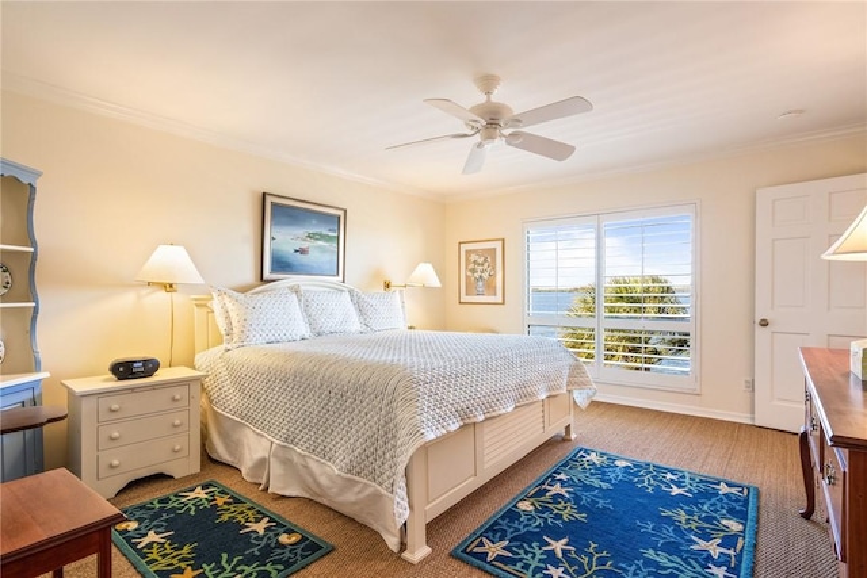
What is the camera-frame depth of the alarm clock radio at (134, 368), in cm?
264.5
